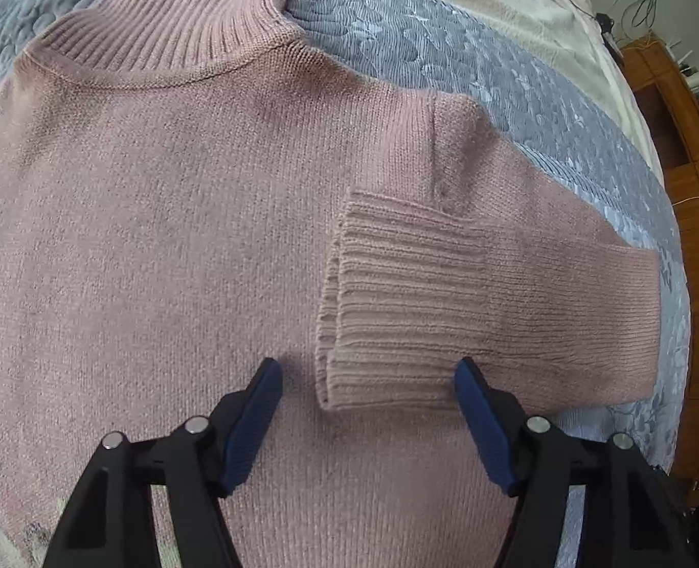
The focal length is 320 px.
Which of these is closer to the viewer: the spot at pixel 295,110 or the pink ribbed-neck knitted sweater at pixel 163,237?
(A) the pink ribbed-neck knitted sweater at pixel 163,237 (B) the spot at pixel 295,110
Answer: (A) the pink ribbed-neck knitted sweater at pixel 163,237
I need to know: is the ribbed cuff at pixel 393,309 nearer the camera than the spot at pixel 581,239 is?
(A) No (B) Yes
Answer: (B) Yes
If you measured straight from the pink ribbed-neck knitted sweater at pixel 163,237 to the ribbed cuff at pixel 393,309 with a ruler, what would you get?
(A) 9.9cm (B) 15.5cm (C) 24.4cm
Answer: (A) 9.9cm
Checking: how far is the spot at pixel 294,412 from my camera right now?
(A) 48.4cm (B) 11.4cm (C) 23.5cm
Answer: (B) 11.4cm
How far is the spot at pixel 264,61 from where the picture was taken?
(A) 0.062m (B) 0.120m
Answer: (B) 0.120m
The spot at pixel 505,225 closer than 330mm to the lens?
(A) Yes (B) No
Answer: (A) Yes
